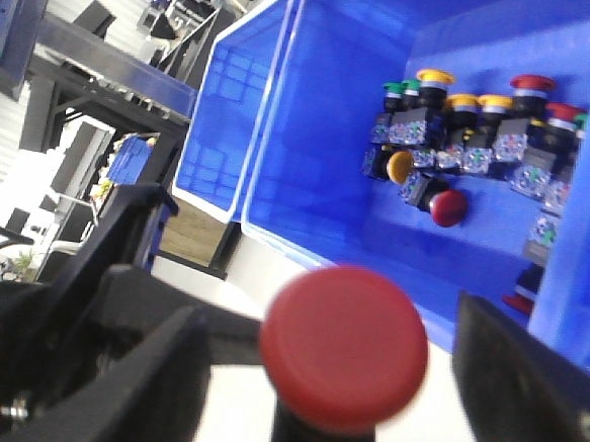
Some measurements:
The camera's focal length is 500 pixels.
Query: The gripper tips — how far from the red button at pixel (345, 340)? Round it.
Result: 1 centimeter
